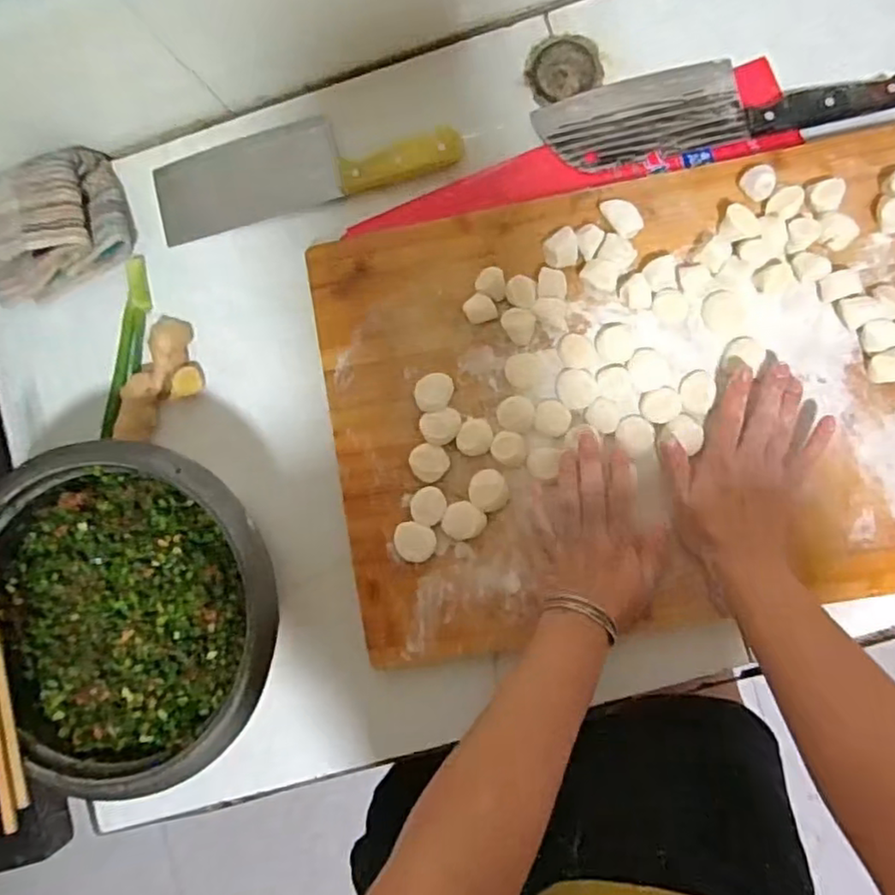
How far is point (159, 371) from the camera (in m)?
0.58
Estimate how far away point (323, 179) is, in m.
0.58
